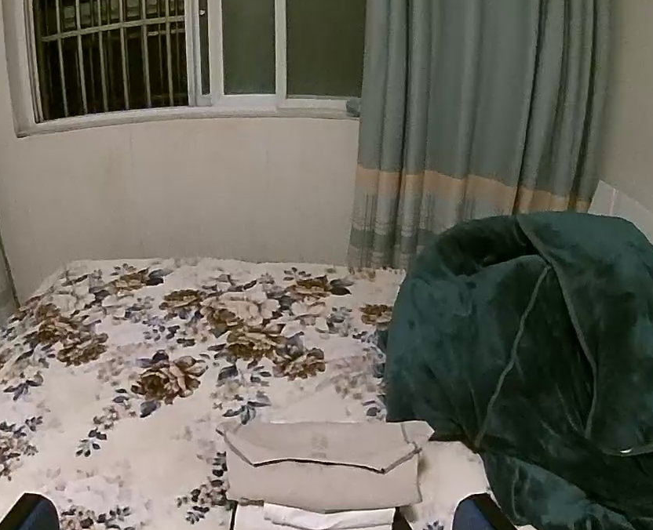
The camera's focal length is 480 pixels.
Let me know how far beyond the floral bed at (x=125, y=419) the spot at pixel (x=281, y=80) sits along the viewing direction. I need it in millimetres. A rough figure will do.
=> My estimate is 677 millimetres.
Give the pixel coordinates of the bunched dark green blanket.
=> (x=556, y=372)
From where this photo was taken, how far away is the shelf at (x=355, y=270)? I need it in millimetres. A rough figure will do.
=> I can't see the shelf here.
